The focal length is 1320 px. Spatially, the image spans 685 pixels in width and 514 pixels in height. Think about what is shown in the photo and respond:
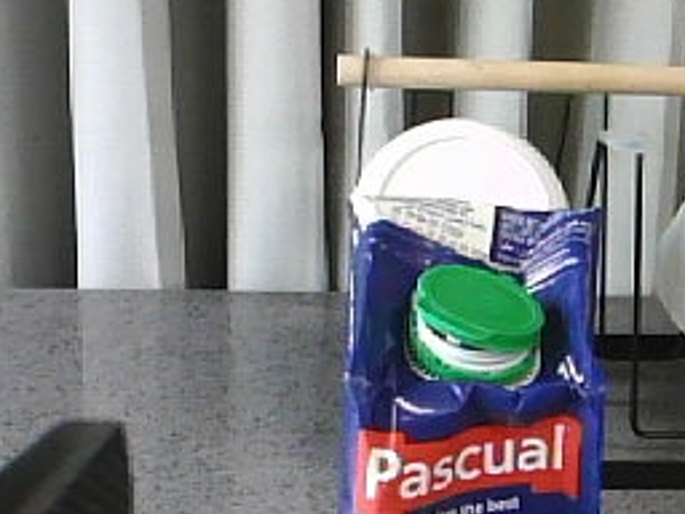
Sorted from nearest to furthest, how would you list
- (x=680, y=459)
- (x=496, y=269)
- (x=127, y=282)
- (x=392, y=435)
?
(x=392, y=435) < (x=496, y=269) < (x=680, y=459) < (x=127, y=282)

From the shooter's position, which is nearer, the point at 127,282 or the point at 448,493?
the point at 448,493

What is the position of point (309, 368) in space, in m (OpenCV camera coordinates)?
(-0.016, 0.056, 0.689)

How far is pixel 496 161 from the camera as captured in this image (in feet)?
1.68

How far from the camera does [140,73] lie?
72.9 cm

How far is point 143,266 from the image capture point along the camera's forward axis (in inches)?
30.52

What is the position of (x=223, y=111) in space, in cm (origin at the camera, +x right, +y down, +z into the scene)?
(-6.8, -8.4, 76.8)

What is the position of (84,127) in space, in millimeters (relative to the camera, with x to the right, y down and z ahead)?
(-140, -72, 749)

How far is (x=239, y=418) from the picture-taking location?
641mm

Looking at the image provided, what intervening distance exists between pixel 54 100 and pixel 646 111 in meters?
0.34

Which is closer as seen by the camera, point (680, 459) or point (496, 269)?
point (496, 269)

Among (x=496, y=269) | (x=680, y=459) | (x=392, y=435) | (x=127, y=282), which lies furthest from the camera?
(x=127, y=282)

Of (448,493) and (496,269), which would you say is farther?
(496,269)

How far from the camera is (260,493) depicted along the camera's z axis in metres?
0.58

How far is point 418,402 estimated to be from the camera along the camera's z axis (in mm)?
288

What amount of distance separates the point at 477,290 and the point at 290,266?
477 millimetres

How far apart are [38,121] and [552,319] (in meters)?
0.53

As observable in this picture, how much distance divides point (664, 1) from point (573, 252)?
1.394 ft

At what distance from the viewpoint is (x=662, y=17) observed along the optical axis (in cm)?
70.6

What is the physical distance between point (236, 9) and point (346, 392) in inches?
18.21

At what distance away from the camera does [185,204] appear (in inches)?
30.61

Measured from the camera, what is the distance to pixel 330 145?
75.1 centimetres

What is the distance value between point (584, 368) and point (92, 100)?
0.50 m
